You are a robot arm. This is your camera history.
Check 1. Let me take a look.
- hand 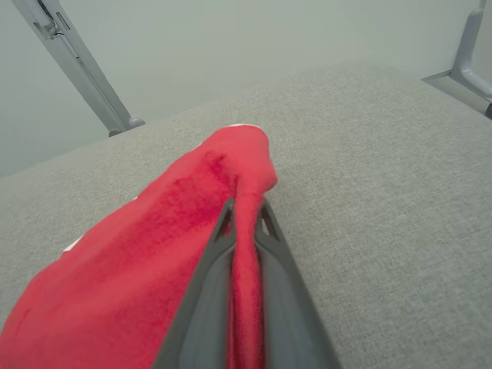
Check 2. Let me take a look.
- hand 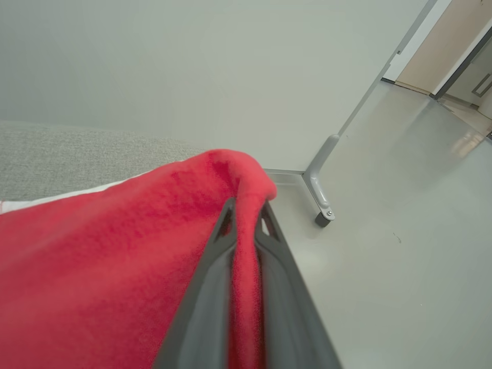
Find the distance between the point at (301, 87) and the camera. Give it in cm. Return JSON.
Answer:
{"value_cm": 63.5}
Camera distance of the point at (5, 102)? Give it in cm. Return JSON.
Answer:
{"value_cm": 45.5}
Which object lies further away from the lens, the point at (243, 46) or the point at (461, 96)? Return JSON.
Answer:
{"value": "point at (461, 96)"}
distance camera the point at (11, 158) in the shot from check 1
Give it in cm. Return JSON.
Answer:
{"value_cm": 64.7}
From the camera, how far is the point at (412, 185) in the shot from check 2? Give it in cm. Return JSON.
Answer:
{"value_cm": 136.9}
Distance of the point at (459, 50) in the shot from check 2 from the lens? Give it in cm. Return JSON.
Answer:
{"value_cm": 286.9}
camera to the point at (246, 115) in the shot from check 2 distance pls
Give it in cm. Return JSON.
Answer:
{"value_cm": 64.8}
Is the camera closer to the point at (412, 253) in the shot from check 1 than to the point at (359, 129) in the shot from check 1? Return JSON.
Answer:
{"value": true}
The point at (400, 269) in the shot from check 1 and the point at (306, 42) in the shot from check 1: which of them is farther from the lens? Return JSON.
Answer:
{"value": "point at (306, 42) in the shot from check 1"}
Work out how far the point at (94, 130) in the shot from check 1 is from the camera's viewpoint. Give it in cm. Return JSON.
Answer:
{"value_cm": 65.1}
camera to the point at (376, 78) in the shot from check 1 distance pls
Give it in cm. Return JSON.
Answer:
{"value_cm": 30.5}
